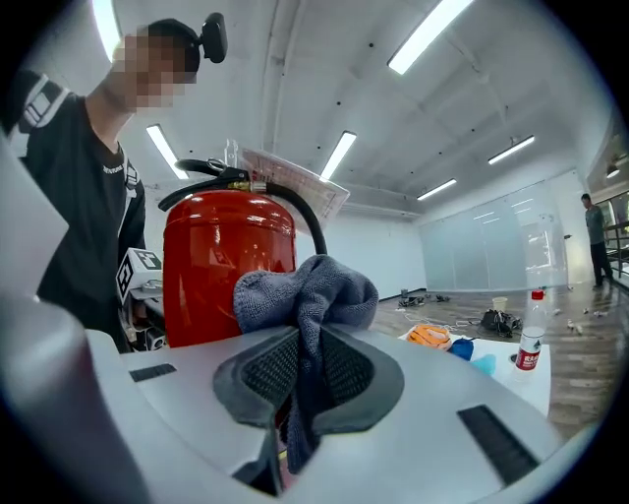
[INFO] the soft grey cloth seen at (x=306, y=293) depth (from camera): 3.9 in
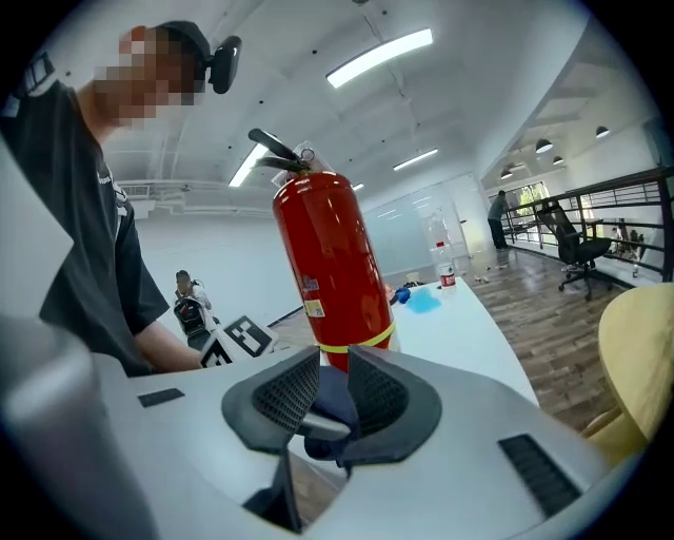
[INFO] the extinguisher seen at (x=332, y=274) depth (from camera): 7.2 in
